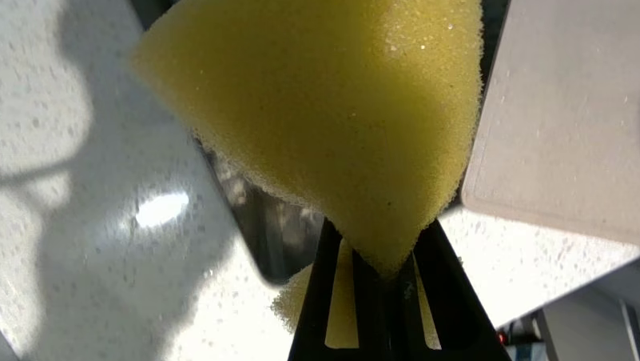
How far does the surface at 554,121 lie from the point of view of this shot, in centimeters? around 36 cm
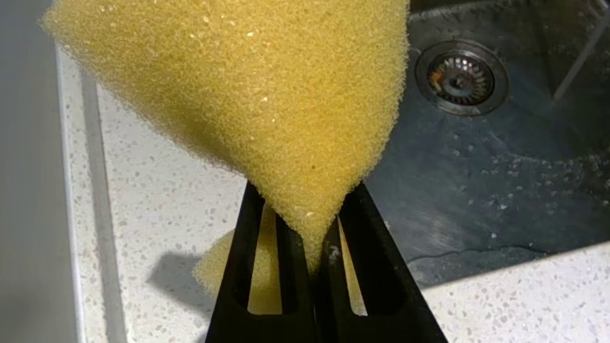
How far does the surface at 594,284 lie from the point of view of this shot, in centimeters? around 35 cm
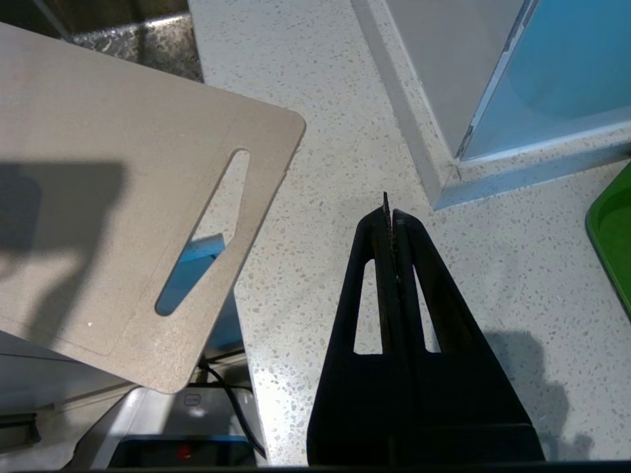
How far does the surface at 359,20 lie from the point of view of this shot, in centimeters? around 43 cm
